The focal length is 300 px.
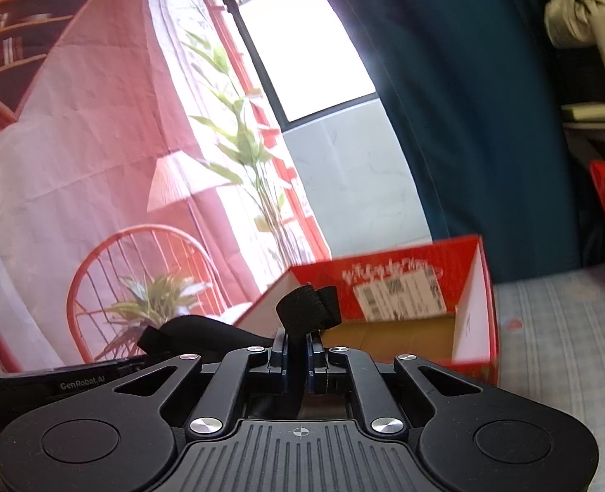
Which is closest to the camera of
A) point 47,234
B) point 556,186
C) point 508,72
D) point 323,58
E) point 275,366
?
point 275,366

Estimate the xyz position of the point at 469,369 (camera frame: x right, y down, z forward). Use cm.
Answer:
(12.0, 8.6, 18.5)

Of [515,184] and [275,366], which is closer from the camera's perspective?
[275,366]

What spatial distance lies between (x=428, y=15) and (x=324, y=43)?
6.178 feet

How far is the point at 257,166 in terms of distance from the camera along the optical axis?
0.976 metres

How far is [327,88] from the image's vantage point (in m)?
1.977

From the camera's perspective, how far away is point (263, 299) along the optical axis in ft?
1.457

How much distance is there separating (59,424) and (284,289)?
1.457ft

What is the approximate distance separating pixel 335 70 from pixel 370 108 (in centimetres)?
39.2

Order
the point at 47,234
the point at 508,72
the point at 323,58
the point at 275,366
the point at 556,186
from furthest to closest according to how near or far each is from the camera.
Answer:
the point at 323,58 → the point at 47,234 → the point at 556,186 → the point at 508,72 → the point at 275,366

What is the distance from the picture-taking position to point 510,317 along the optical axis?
0.367 meters

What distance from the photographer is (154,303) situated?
2.089 ft

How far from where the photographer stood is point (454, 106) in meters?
0.398

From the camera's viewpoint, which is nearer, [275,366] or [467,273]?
[275,366]

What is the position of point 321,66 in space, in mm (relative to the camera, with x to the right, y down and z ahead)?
(136, -1276, 1927)

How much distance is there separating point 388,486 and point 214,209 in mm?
832

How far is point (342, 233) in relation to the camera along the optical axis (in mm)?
2198

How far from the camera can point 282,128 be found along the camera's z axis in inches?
82.55

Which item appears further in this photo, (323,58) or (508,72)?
(323,58)

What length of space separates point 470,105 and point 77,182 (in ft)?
2.429

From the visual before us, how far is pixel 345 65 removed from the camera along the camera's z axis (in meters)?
1.896

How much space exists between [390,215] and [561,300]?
5.829ft

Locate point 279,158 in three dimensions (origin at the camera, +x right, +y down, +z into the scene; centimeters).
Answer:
(-8.0, -31.4, 107.3)
